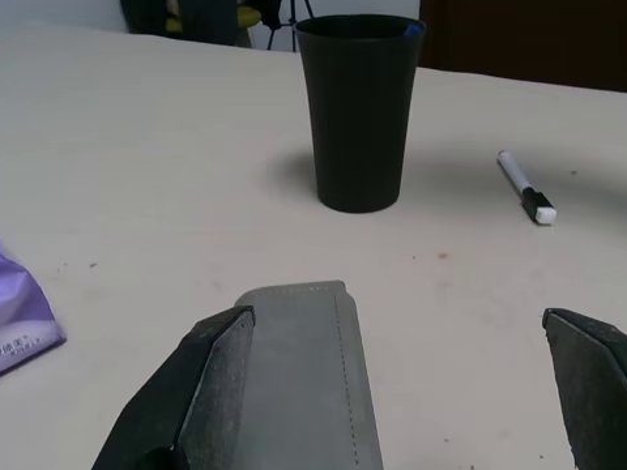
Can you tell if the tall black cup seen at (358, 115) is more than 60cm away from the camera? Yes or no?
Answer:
no
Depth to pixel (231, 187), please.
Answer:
39.8cm
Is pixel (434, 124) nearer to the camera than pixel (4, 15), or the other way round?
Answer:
pixel (434, 124)
